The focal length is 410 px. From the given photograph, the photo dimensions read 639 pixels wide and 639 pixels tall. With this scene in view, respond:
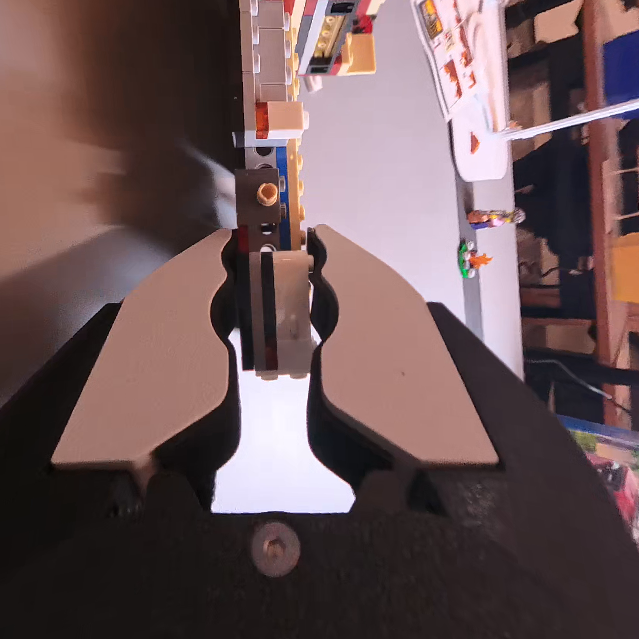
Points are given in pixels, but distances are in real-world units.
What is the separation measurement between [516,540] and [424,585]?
0.016 meters

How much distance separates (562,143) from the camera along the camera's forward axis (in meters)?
1.512

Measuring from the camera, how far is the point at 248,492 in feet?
0.604

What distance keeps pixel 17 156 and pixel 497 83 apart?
47.2cm

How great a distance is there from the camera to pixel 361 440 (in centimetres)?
7.2

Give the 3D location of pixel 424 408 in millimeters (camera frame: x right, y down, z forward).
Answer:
(17, 15, 76)

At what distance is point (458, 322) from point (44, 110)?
12.5cm

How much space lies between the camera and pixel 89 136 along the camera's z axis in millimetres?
115

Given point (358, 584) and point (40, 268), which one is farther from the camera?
point (40, 268)

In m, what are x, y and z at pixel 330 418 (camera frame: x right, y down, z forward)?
(0.001, 0.016, 0.074)

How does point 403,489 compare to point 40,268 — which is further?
point 40,268

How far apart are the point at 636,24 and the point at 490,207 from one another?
188.3 centimetres

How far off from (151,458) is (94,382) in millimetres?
20

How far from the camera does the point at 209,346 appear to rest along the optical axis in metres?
0.082

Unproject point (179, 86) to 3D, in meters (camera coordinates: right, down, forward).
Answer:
(-0.052, -0.087, 0.138)

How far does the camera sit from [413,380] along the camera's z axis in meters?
0.080

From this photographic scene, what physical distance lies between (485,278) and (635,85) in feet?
4.699

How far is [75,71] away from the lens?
0.109 m

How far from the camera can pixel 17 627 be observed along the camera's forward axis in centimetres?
4.5

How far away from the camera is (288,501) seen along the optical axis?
0.206 meters
